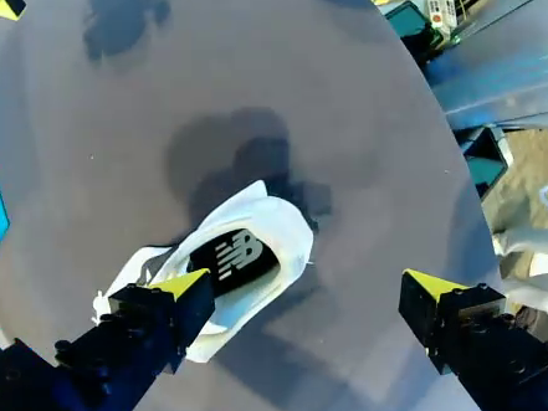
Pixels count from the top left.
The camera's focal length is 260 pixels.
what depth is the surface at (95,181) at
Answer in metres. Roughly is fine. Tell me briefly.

The camera is 0.26m from the surface at (95,181).

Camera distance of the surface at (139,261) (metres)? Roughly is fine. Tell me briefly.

That's 0.27m.

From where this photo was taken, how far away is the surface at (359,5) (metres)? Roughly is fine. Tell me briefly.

0.25m from the camera.

